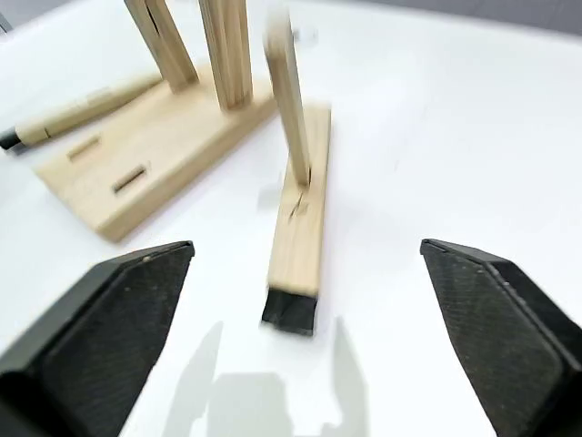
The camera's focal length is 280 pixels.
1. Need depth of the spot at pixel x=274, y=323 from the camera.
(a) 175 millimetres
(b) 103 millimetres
a
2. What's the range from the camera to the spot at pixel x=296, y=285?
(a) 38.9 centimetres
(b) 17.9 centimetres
b
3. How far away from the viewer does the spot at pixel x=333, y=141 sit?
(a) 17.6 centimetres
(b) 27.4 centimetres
b
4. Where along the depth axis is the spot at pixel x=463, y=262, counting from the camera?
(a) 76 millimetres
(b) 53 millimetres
a
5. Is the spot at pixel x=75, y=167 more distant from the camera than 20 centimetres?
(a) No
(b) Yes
b
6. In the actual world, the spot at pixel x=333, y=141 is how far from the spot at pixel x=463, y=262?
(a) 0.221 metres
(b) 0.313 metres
a
